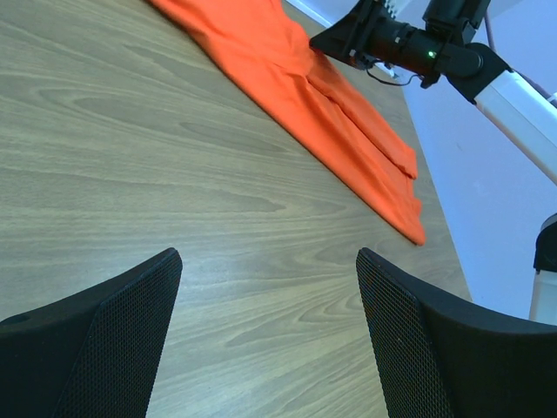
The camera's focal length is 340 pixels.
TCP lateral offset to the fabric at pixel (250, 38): 3 cm to the left
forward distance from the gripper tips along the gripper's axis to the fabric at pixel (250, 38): 39 cm
